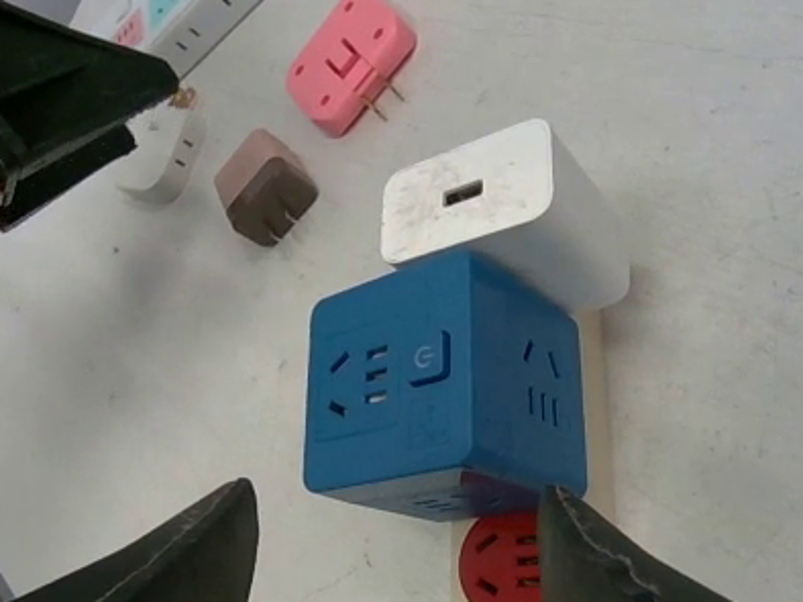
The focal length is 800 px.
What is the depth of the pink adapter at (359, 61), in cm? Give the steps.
Physical span ~ 6.4 cm
Edges: (307, 114), (402, 19)
Span in the image = sqrt((402 - 307)**2 + (114 - 19)**2) = 134 px
Depth = focal length * physical span / span in the image = 800 * 6.4 / 134 = 38.2 cm
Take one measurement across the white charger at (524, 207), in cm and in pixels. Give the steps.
Physical span ~ 7.0 cm
Edges: (395, 175), (623, 232)
Span in the image = sqrt((623 - 395)**2 + (232 - 175)**2) = 235 px
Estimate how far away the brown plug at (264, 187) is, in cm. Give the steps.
Physical span ~ 4.6 cm
Edges: (233, 222), (295, 154)
Span in the image = sqrt((295 - 233)**2 + (222 - 154)**2) = 92 px
Depth = focal length * physical span / span in the image = 800 * 4.6 / 92 = 40.0 cm
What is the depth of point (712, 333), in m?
0.258
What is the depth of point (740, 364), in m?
0.250
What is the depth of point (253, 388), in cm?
39.1
